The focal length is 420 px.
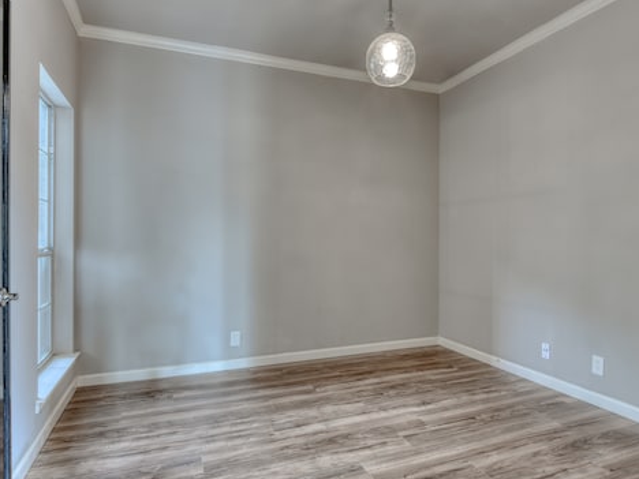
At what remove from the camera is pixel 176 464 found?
2.26 meters

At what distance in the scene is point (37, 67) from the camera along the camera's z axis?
7.90ft

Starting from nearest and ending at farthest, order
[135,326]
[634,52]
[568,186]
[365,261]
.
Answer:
1. [634,52]
2. [568,186]
3. [135,326]
4. [365,261]

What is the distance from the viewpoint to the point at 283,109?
12.9ft

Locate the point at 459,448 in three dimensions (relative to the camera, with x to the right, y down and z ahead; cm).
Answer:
(79, 117, 229)

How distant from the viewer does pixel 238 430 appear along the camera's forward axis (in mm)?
2631

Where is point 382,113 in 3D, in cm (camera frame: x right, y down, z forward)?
(66, -129, 424)

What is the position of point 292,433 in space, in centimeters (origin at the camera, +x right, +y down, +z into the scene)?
(-15, 117, 257)

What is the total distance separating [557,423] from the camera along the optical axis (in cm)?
254

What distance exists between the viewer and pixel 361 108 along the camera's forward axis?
418 centimetres

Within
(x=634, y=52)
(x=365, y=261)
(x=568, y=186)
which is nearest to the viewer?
(x=634, y=52)

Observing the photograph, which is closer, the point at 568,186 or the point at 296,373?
the point at 568,186

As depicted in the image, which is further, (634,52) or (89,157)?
(89,157)

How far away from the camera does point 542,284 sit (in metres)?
3.18

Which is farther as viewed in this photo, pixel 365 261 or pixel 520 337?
pixel 365 261

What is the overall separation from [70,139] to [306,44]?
6.52ft

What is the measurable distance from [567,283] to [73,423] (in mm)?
3482

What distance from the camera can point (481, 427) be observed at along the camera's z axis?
2.53m

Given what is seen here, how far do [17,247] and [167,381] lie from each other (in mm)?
1825

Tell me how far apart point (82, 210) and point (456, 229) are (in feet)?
10.9

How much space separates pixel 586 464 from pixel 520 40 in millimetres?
3102

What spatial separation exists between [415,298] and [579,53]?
2.64m

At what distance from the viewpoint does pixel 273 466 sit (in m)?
2.21
